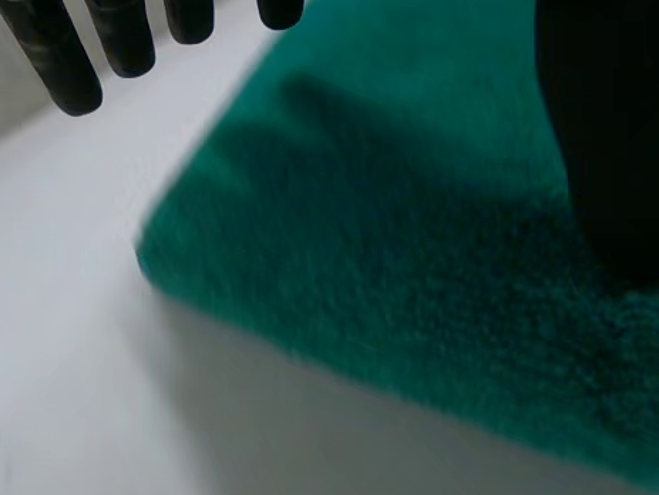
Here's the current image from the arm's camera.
how far away is the point at (0,195) from the point at (127,441)
Report lengths in inches. Just the number.
Answer:
12.8
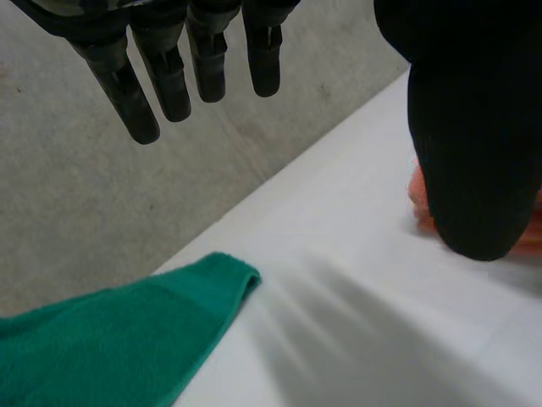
how far away is the point at (118,228) from the point at (428,262)
Report lengths in inches. Just the number.
Answer:
21.5
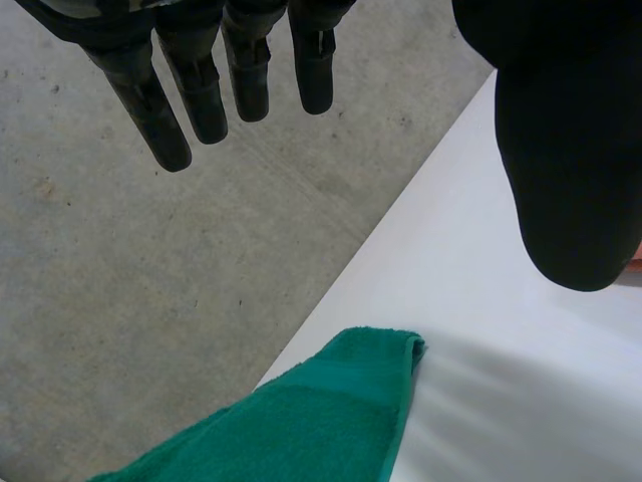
how far away is the point at (287,263) from the point at (488,286)
Report lengths in inches. Just the number.
Answer:
14.7
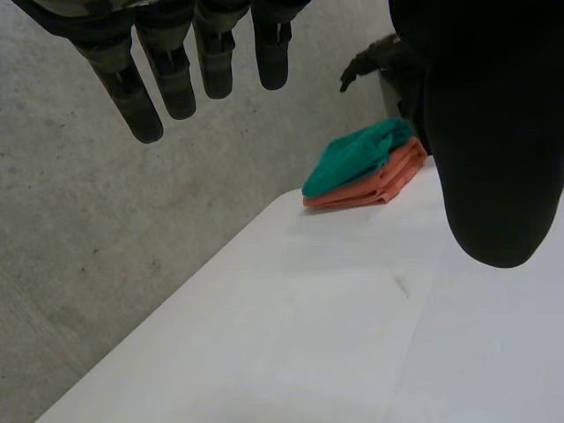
how far away is the point at (86,347) from the point at (428,387)
Report lengths in inches. Just the number.
Answer:
22.9
